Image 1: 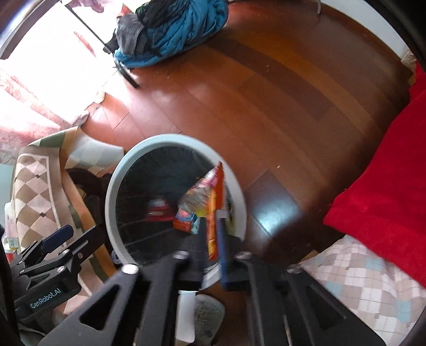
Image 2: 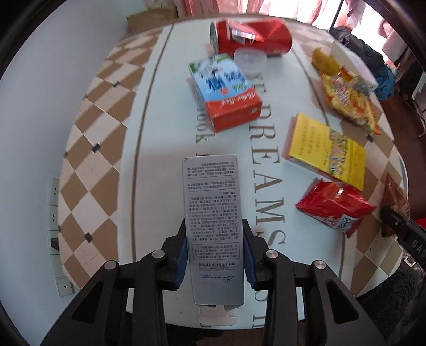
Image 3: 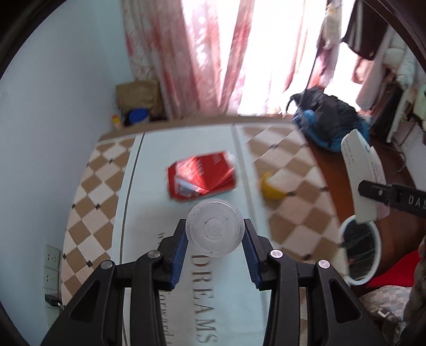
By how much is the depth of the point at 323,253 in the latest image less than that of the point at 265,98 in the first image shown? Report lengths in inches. 10.9 in.
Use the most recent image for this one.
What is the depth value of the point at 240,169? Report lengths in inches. 12.1 in.
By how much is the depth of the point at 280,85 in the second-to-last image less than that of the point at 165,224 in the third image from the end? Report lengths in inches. 9.5 in.
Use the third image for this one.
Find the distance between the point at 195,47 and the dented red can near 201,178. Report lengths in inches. 28.2 in.
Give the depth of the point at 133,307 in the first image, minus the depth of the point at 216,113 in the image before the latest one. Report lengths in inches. -3.7 in.
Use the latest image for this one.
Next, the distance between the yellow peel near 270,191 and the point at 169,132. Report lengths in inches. 10.5 in.
